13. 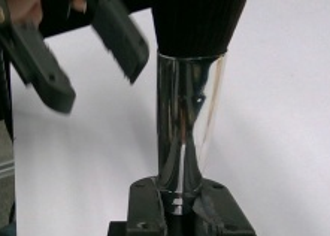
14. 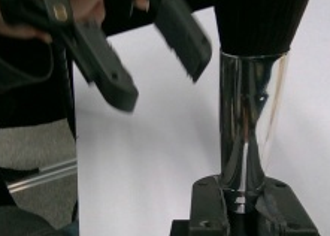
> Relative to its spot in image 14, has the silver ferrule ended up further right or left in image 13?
left
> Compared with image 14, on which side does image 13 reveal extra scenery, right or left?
right
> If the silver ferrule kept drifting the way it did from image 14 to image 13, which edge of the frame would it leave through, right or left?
left
